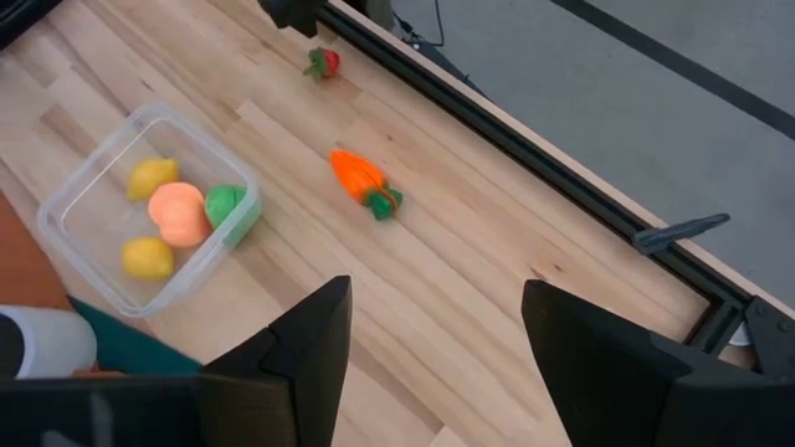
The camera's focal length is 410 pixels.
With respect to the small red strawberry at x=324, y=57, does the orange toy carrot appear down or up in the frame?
down
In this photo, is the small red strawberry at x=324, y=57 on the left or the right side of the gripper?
left
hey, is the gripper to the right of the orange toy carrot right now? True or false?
true
